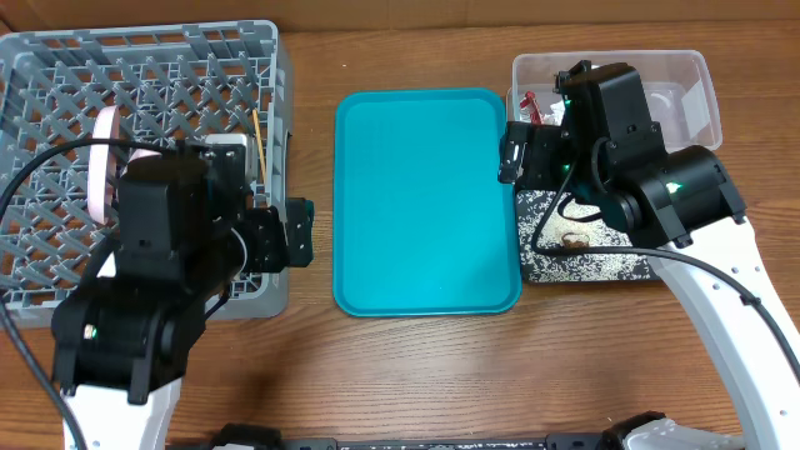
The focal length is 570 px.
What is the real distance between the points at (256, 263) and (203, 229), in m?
0.109
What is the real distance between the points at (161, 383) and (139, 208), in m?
0.120
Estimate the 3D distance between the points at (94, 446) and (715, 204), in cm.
46.0
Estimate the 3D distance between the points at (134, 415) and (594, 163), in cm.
41.3
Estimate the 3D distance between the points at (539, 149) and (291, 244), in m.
0.270
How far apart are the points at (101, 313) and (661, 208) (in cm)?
39.6
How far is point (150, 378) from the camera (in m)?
0.364
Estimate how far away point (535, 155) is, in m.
0.592
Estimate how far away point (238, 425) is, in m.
0.712
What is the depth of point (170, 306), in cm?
38.1
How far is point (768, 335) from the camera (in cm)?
39.6
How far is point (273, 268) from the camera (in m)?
0.536
